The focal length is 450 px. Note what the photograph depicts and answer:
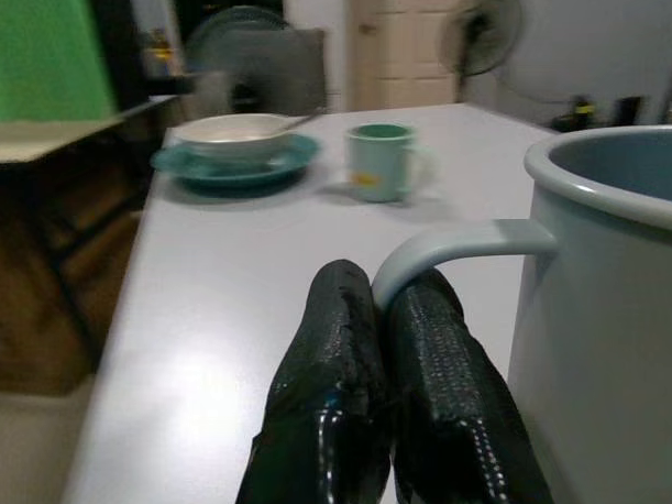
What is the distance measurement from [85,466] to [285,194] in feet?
1.165

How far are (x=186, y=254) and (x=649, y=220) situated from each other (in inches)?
15.14

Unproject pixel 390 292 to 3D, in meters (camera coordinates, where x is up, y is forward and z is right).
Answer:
(-0.007, 0.083, 0.010)

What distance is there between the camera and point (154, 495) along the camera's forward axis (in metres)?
0.204

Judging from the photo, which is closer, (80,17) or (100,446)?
(100,446)

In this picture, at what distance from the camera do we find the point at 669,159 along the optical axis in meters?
0.127

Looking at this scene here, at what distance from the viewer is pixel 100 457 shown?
8.84 inches

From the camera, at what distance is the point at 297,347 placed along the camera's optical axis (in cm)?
6.8

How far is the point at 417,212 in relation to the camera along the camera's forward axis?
46.5 cm

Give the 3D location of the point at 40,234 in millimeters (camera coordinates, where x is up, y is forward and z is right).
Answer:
(32, 826, -545)

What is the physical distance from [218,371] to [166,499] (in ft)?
0.265

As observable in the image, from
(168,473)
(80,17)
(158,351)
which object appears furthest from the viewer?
(80,17)

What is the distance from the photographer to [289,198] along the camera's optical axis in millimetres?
514

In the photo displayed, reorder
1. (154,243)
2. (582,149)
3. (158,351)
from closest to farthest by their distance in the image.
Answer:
(582,149) → (158,351) → (154,243)

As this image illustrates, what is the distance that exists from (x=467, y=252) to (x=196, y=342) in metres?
0.250

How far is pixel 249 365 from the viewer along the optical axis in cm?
27.7

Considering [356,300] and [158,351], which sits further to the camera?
[158,351]

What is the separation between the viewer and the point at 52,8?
0.898 meters

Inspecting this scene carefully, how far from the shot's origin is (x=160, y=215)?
48.8 centimetres

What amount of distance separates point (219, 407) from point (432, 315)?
0.205 m

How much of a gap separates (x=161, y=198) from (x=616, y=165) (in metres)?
0.496

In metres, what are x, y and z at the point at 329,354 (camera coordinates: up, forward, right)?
(-0.014, 0.063, -0.001)
